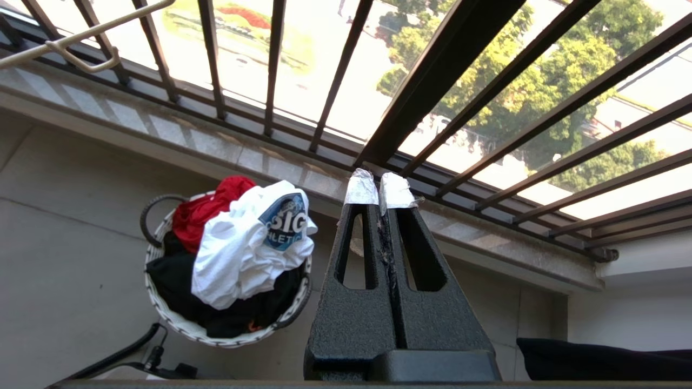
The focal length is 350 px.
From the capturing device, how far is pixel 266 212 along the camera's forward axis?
0.739 m

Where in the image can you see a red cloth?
[216,208]
